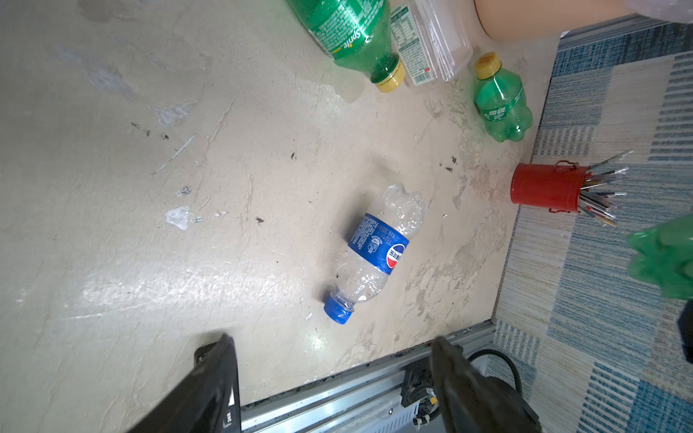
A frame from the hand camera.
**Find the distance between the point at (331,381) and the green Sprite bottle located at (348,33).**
They're about 0.362 m apart.

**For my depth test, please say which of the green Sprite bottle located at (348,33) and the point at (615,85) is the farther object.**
That's the point at (615,85).

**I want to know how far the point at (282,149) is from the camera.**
Close to 0.225 m.

